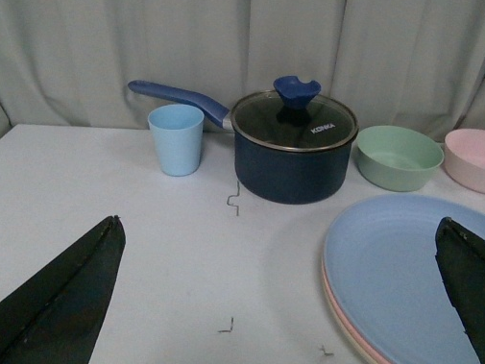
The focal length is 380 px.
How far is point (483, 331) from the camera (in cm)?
8.3
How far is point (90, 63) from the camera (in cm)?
57.4
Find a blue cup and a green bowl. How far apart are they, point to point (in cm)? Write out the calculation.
Blue cup: pixel (184, 147), depth ≈ 52.0 cm
Green bowl: pixel (398, 157), depth ≈ 59.2 cm
Difference across the image ≈ 32.0 cm
Depth difference = 59.2 - 52.0 = 7.2 cm
Total distance = √(difference across the image² + depth difference²) = √(32.0² + 7.2²) = 32.8 cm
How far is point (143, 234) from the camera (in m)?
0.46
